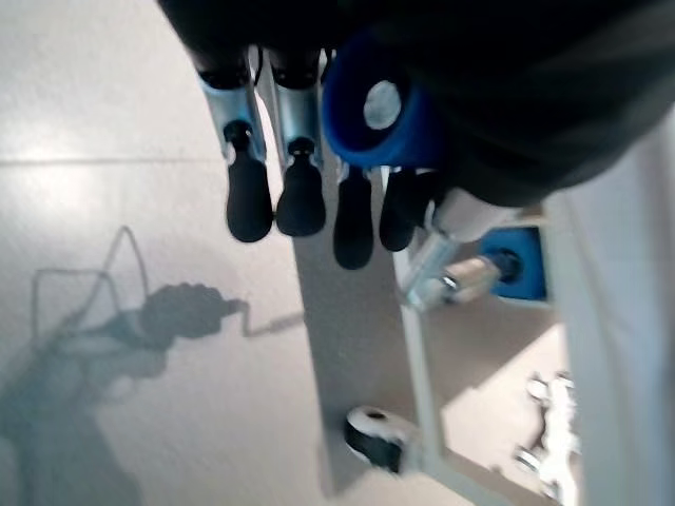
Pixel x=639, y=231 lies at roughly 17.4cm from the camera.
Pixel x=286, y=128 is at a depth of 11.9cm.
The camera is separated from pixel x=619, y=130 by 5.8cm.
